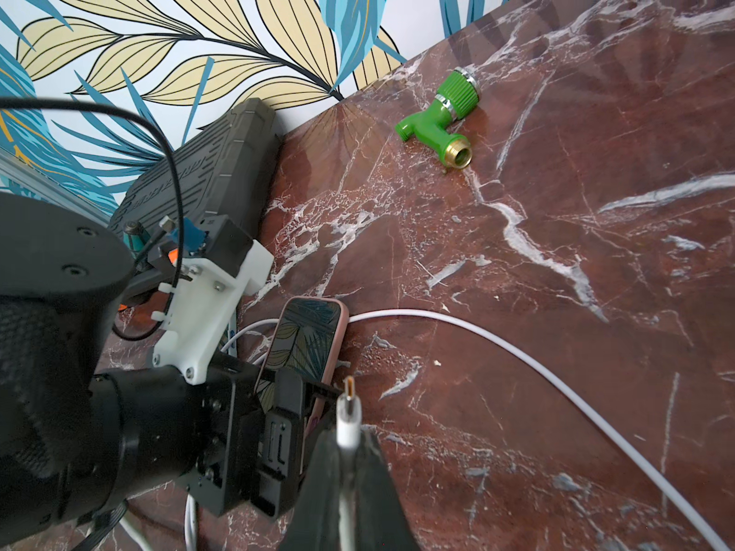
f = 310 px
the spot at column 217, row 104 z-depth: 51.1 centimetres
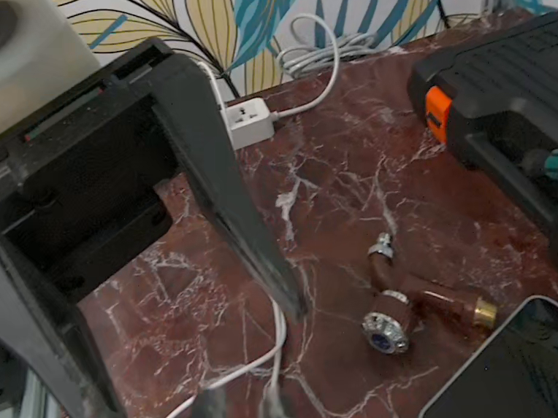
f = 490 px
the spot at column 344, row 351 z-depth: 43.5 centimetres
